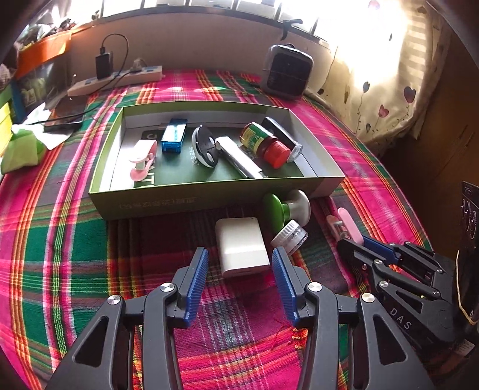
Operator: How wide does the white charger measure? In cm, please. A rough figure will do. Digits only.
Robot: 3
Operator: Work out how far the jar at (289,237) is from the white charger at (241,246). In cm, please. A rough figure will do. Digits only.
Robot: 4
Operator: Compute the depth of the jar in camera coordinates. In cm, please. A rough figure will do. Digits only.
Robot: 13
